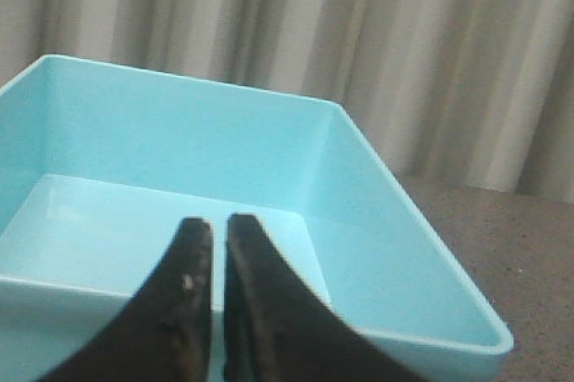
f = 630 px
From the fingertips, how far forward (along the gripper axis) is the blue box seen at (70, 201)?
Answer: About 13.0 in along the axis.
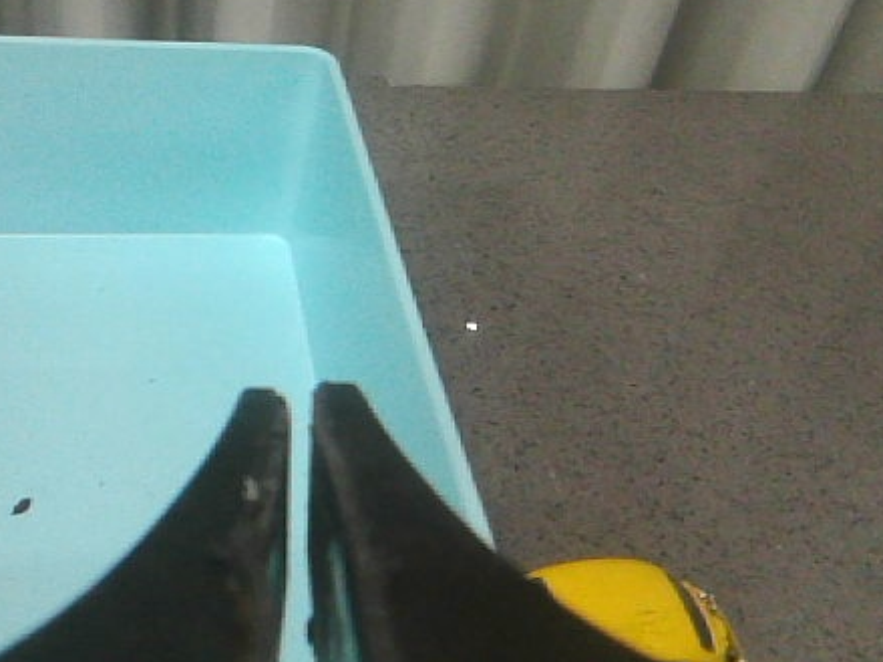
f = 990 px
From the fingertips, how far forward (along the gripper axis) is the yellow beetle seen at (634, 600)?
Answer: About 6.1 in along the axis.
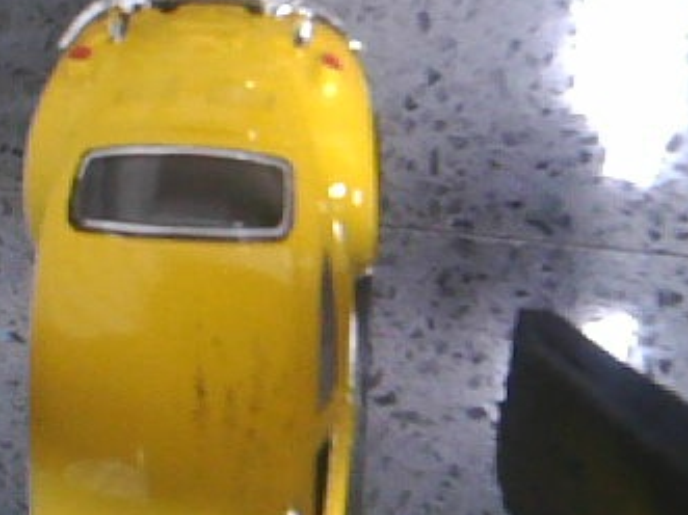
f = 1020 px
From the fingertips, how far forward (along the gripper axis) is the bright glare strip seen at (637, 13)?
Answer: About 1.4 in along the axis.
